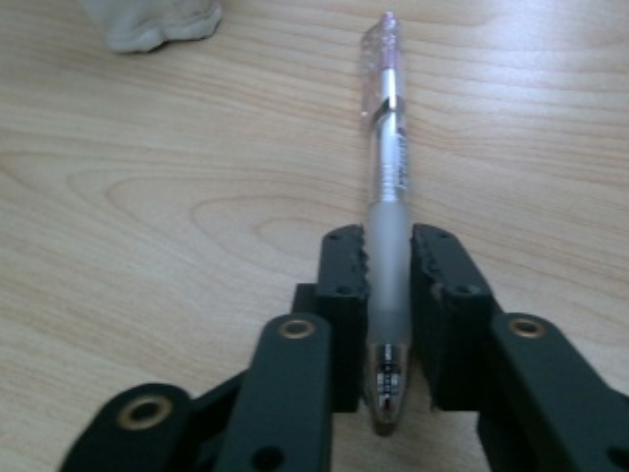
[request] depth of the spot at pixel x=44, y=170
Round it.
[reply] The depth is 15 centimeters.
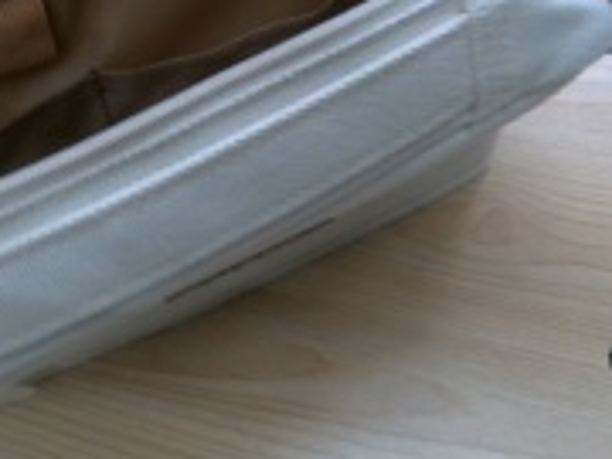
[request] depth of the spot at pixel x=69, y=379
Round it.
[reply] The depth is 22 centimeters.
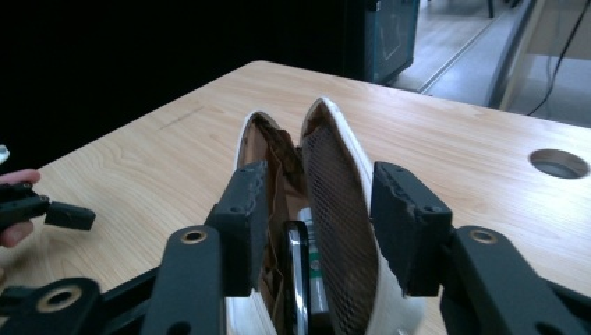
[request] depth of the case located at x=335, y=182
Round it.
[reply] The depth is 23 centimeters.
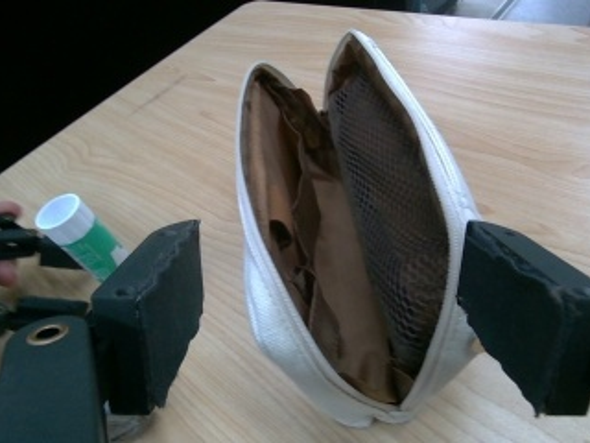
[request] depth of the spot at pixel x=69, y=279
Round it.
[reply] The depth is 32 centimeters.
